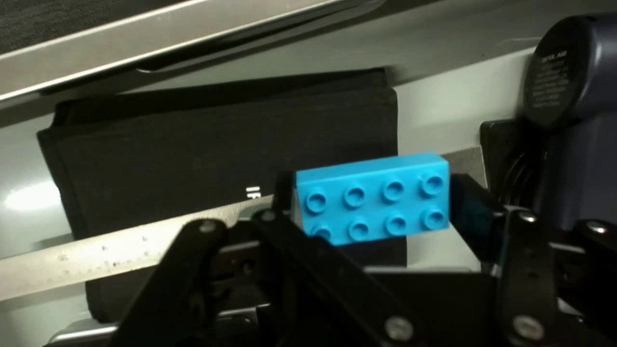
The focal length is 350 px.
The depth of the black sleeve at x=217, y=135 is 22.1cm.
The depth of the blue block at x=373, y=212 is 16.0cm.
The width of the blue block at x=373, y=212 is 3.7cm.
